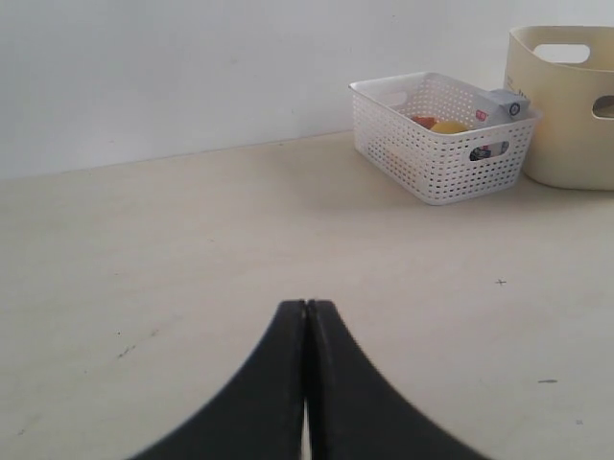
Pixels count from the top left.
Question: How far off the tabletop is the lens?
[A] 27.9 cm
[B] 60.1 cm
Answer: [A] 27.9 cm

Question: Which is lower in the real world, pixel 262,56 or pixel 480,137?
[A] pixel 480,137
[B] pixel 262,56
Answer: [A] pixel 480,137

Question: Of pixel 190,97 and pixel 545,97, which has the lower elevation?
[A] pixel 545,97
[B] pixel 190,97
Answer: [B] pixel 190,97

